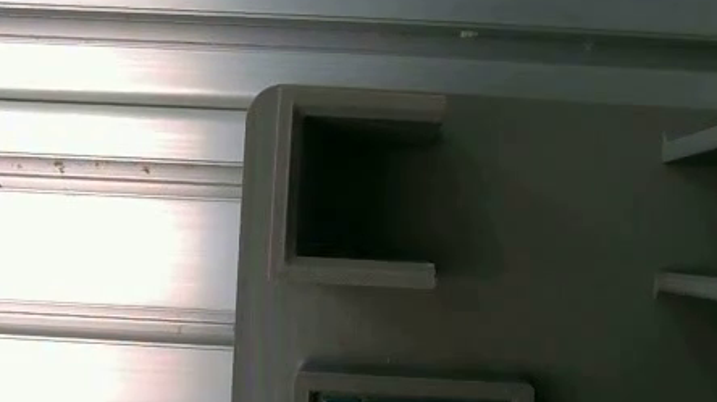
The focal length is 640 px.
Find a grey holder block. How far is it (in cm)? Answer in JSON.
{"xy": [336, 233], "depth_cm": 16.3}
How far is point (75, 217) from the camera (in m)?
0.171
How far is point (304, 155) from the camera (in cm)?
13.4
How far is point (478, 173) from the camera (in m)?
0.163
